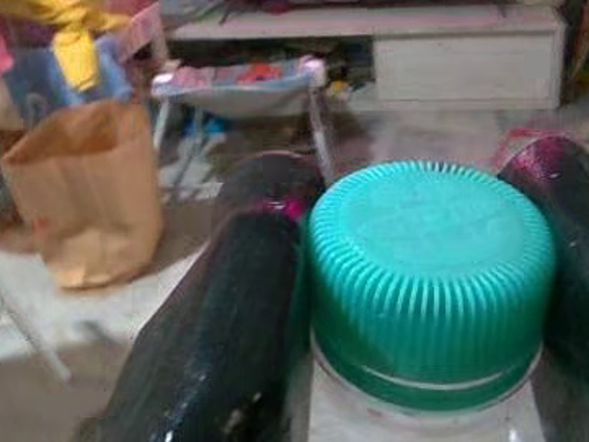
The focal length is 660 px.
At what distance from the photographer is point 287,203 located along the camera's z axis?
3.20 inches

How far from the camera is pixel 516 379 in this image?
0.074m

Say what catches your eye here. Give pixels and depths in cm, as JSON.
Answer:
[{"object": "ribbed teal screw cap", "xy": [431, 276], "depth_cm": 6.8}]

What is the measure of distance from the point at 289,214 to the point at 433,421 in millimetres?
29

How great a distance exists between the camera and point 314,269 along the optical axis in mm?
75

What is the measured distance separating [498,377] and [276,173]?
0.038m

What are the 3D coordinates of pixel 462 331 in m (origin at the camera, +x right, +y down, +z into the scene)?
(0.017, 0.011, 0.067)

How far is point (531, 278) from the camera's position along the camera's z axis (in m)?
0.069

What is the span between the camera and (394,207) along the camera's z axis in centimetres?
8.0

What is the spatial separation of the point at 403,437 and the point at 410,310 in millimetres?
19

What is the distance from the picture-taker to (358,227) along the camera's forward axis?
0.252 feet

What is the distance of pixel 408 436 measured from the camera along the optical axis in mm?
79

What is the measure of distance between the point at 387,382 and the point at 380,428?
0.011m

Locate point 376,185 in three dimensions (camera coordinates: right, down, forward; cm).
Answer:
(1.1, -0.5, 8.6)

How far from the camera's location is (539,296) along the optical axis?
70mm
